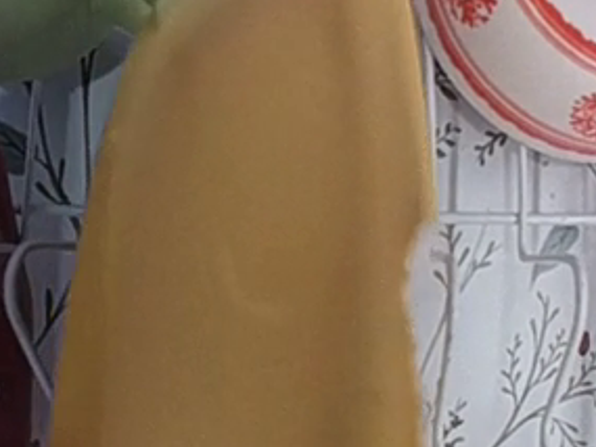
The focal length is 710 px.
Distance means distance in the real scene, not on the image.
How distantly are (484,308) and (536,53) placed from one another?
9.1cm

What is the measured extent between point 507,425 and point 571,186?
0.278 feet

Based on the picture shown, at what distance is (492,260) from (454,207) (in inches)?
0.87

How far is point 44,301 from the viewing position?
0.222m

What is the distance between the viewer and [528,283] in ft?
0.779

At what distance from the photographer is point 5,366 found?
20.0cm

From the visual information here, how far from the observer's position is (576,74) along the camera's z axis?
18.0 cm

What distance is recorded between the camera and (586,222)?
0.785 feet

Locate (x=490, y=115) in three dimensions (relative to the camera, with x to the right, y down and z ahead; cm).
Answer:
(5.9, -3.2, 21.0)

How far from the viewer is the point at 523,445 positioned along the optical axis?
0.234 metres

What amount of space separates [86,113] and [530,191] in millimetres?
154

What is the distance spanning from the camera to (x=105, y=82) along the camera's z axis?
0.229 metres

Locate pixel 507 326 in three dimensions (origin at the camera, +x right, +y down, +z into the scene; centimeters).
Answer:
(7.2, 3.5, 23.6)

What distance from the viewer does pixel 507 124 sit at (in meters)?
0.207

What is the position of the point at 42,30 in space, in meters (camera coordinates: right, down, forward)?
(-0.063, -0.048, 0.165)

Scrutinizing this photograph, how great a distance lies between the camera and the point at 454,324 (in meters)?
0.234
